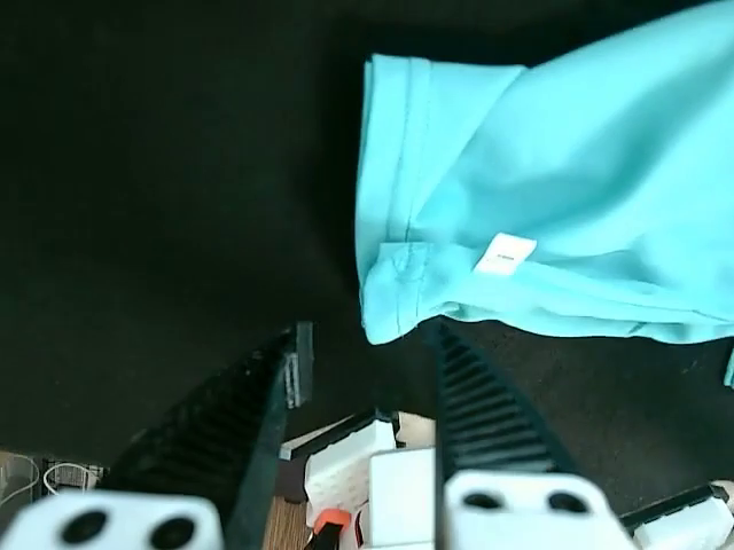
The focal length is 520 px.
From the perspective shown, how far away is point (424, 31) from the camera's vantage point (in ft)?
0.586

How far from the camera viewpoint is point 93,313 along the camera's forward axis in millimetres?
224

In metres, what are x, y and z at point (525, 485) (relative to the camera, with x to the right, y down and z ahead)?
(0.024, 0.031, 0.077)

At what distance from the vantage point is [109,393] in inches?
9.43

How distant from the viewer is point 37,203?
0.205 metres

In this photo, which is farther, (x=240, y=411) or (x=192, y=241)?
(x=192, y=241)

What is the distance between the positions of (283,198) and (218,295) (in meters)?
0.052

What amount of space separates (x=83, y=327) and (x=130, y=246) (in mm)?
46

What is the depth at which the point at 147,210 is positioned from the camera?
0.677ft

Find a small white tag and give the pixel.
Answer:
(505, 253)

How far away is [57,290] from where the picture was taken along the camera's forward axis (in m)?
0.220

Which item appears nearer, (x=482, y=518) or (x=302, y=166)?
(x=482, y=518)

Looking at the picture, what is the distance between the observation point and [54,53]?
183 millimetres

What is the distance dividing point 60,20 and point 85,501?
174 millimetres

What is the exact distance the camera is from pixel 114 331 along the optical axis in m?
0.227

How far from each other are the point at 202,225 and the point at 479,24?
0.418ft

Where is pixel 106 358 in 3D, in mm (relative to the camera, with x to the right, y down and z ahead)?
(-116, 37, 232)
